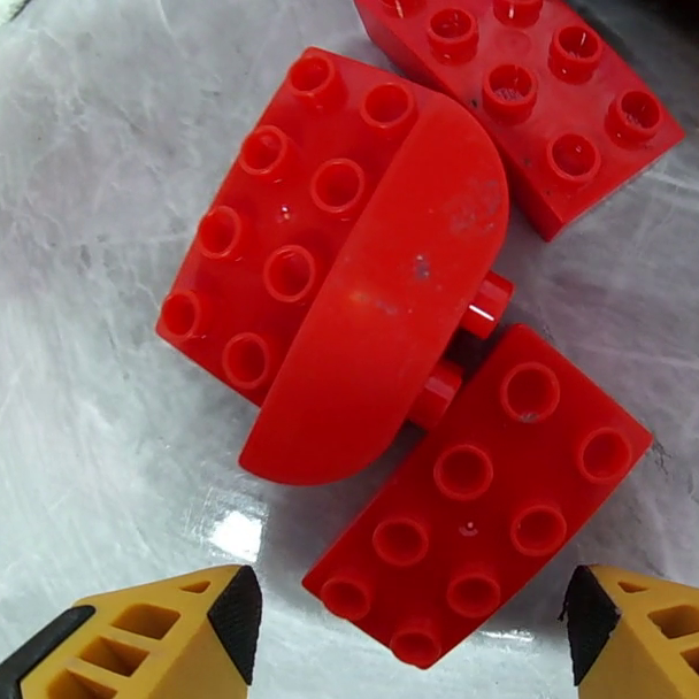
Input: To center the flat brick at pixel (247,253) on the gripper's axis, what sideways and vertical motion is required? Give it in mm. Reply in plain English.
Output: Go 30 mm left and 64 mm up.
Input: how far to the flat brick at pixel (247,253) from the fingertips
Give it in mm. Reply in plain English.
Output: Roughly 73 mm.
